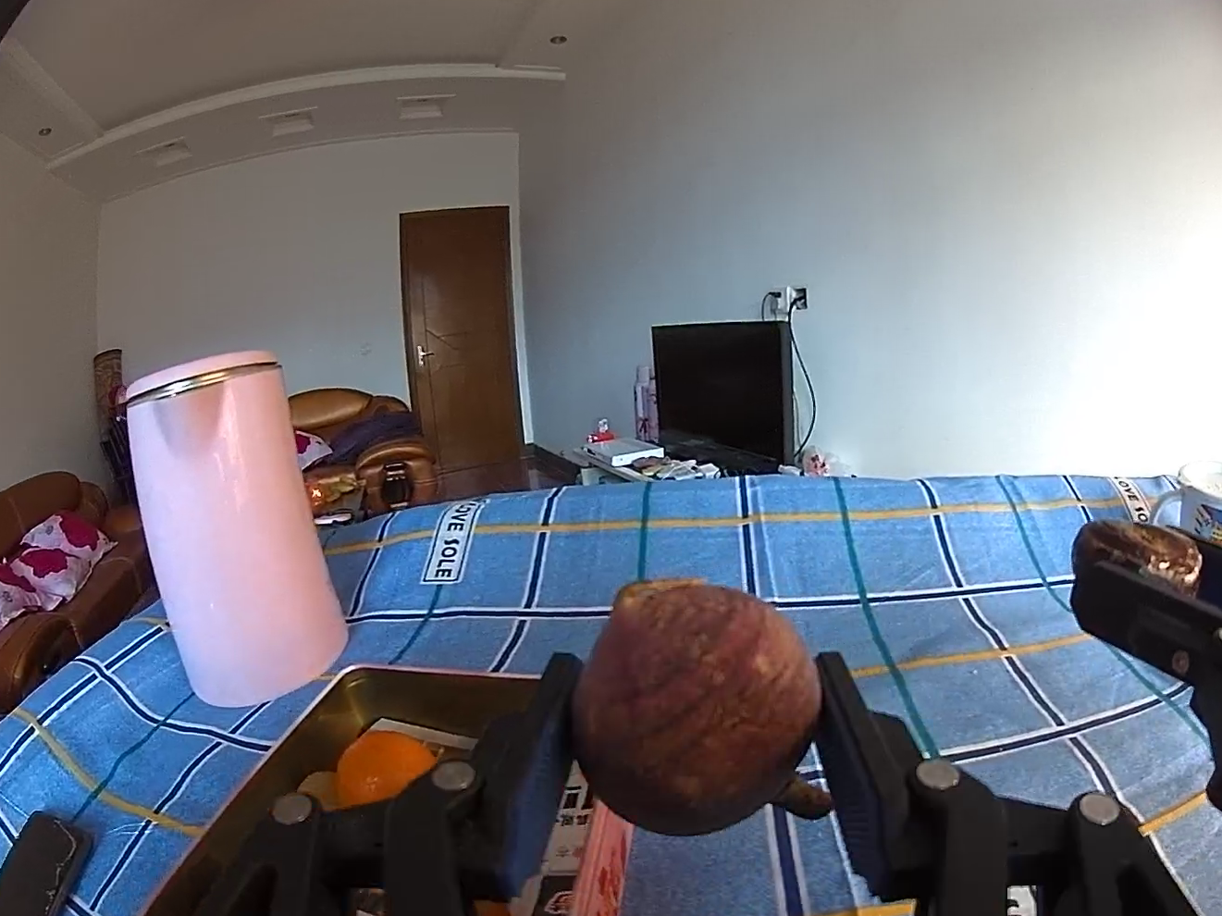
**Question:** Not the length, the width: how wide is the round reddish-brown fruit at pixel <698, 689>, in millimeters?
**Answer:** 40 millimeters.

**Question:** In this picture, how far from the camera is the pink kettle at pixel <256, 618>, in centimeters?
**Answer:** 27 centimeters.

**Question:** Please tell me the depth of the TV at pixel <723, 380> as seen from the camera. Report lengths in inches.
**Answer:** 72 inches.

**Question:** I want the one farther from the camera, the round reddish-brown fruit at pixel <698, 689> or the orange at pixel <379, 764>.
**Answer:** The orange.

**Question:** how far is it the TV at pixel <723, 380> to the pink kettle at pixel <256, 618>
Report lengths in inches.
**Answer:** 67 inches.

